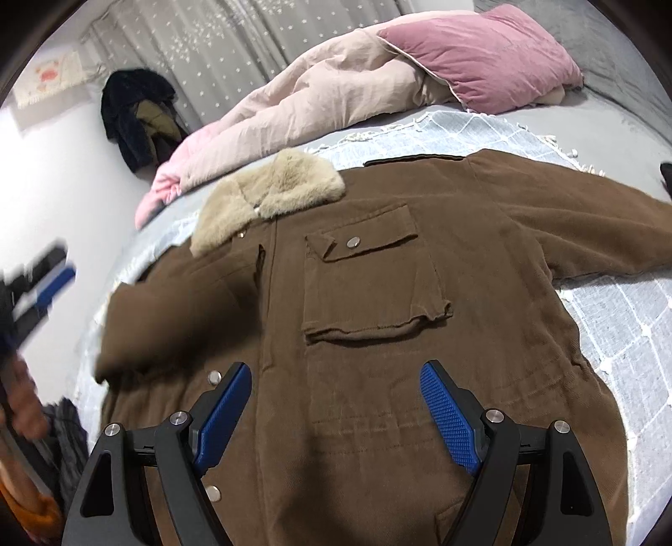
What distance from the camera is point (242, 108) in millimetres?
688

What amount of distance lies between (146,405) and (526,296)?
1.251 ft

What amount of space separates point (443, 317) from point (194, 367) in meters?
0.24

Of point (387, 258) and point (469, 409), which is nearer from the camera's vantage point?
point (469, 409)

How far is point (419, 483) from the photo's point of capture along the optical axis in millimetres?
117

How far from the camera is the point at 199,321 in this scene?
0.743 ft

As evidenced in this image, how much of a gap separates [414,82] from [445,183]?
0.46 meters

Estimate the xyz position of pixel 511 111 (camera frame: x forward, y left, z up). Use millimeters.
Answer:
(383, -407, 420)

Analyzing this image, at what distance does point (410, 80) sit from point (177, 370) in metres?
0.75

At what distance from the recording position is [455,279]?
0.627ft

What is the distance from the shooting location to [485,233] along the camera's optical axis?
200 mm

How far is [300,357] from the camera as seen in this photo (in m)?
0.20

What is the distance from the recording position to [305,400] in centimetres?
17.5

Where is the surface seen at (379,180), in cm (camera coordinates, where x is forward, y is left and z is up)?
(30.7, -5.5, 14.3)

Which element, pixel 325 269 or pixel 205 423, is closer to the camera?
pixel 205 423

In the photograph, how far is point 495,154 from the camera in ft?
0.84

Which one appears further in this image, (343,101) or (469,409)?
(343,101)
